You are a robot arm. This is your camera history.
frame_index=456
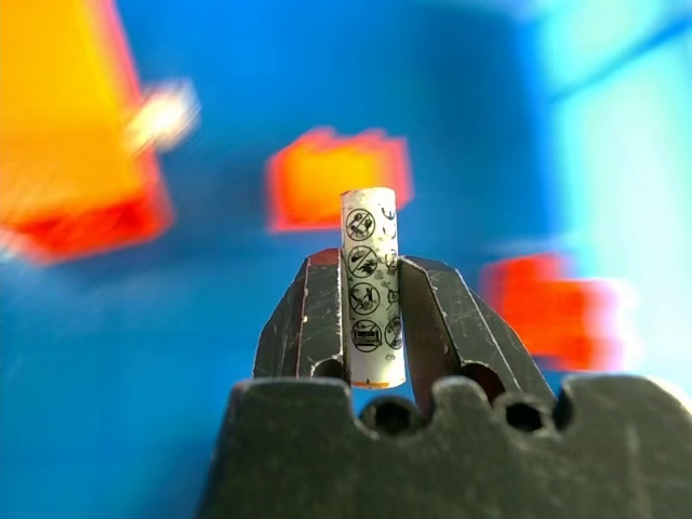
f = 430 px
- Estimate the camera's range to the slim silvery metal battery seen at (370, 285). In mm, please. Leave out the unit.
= 102
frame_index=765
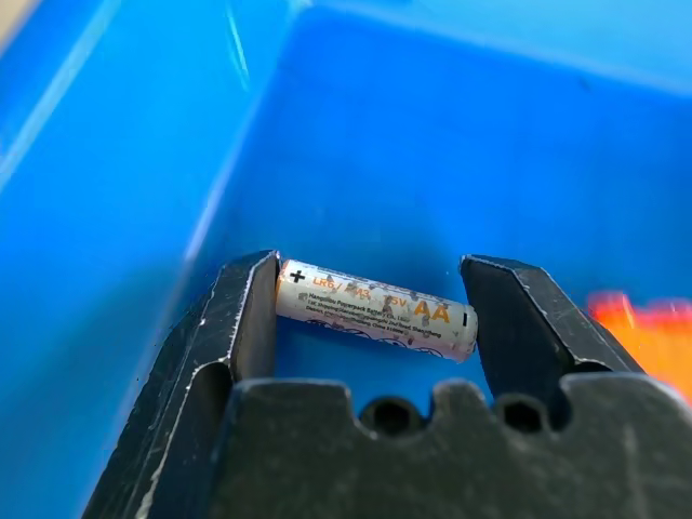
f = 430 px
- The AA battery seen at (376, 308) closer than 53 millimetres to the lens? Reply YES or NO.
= NO
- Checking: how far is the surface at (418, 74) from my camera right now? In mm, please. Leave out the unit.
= 139
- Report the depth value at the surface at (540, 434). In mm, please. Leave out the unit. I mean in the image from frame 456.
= 54
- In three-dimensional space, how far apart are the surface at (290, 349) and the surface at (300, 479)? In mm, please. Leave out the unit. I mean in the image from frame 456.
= 23
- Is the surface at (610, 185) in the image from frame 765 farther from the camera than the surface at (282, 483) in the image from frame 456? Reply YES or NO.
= YES
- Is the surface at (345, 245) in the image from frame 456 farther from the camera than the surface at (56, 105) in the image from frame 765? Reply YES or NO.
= YES
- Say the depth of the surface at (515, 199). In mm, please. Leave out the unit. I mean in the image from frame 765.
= 128
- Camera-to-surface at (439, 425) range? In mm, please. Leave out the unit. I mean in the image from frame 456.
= 54
